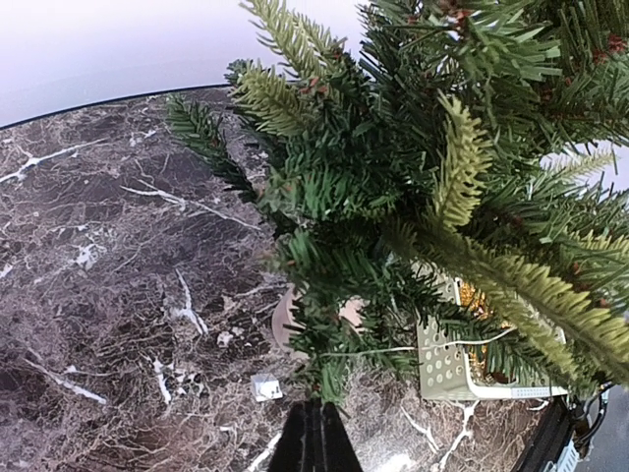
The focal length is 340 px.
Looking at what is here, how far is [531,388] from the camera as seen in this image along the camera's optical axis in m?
0.272

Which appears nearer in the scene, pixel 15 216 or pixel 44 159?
pixel 15 216

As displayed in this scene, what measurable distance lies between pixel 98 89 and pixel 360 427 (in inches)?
21.64

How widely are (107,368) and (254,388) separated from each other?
130mm

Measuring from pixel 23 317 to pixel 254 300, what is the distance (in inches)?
9.03

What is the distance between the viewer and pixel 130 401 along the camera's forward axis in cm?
23.0

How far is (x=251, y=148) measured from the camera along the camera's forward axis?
0.445 m

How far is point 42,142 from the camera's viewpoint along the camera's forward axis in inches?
12.90

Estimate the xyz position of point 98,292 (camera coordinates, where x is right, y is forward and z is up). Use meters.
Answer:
(-0.192, 0.270, -0.051)

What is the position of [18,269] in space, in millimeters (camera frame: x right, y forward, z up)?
(-280, 244, -32)

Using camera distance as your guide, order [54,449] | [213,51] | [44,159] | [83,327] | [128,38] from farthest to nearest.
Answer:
1. [213,51]
2. [128,38]
3. [44,159]
4. [83,327]
5. [54,449]

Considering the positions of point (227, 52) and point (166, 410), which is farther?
point (227, 52)

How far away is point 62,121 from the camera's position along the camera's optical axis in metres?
0.356

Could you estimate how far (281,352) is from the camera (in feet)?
0.997

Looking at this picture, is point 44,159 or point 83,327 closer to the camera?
point 83,327

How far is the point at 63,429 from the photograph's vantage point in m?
0.193

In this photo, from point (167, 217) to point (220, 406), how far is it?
0.200 m

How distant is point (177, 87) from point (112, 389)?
1.485 ft

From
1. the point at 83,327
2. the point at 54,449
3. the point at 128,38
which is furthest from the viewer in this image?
the point at 128,38

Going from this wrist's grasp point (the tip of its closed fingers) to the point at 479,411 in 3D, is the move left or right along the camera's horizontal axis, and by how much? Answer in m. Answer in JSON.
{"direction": "right", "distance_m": 0.207}

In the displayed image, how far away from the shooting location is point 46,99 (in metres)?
0.355

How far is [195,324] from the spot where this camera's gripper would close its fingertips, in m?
0.225

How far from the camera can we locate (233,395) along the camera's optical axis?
0.265m

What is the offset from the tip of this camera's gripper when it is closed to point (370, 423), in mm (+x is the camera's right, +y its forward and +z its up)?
(60, 197, -126)

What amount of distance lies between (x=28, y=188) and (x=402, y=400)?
0.474m

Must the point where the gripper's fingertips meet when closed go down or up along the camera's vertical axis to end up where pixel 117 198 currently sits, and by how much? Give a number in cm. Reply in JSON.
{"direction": "up", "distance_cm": 9.7}

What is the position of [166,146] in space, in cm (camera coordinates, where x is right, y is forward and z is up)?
(-17.9, 39.7, 11.7)
